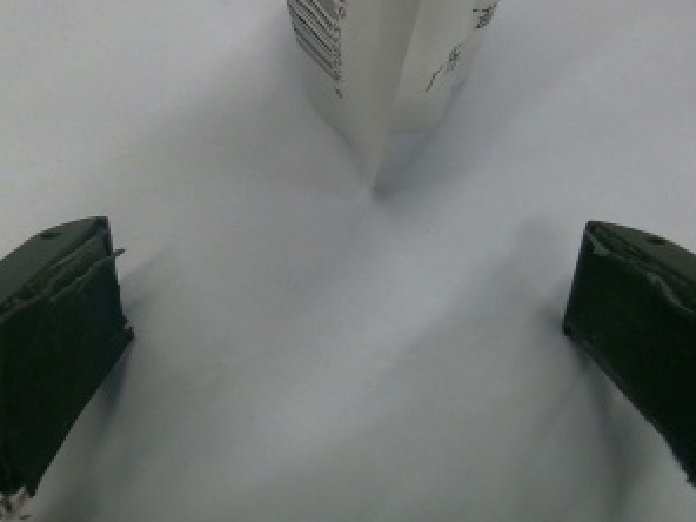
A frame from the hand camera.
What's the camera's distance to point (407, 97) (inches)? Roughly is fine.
Around 4 inches.

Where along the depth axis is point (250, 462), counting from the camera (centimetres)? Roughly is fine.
Estimated at 8 centimetres.

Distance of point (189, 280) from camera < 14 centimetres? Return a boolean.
true

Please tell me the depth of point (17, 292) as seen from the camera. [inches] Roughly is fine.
2 inches.

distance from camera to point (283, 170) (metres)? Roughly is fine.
Roughly 0.11 metres.

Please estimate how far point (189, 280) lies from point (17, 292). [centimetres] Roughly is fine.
They're about 4 centimetres apart.

